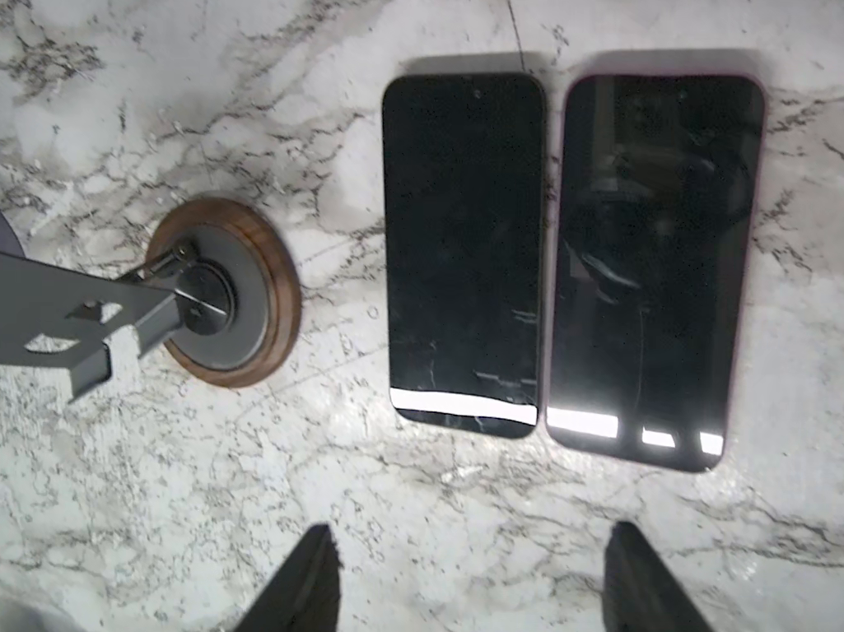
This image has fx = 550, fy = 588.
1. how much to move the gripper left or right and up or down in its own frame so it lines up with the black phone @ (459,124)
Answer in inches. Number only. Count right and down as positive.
[-0.2, -1.1]
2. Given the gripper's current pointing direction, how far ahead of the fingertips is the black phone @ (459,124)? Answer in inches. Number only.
6.5
